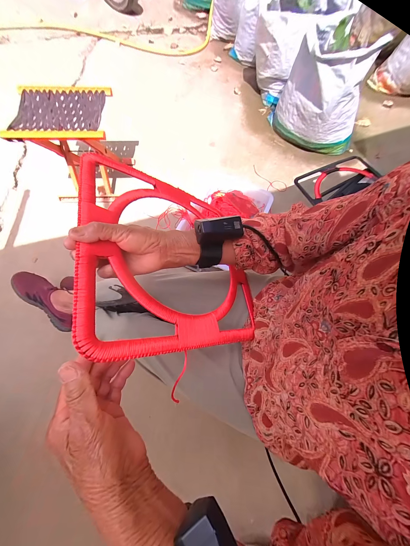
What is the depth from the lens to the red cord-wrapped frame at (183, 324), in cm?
37.3
